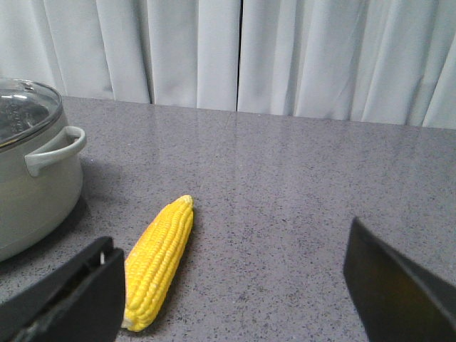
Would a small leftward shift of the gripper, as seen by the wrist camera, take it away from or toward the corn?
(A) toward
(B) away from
A
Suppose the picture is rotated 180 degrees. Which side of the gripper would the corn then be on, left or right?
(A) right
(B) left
A
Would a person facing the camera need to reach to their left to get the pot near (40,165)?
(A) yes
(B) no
B
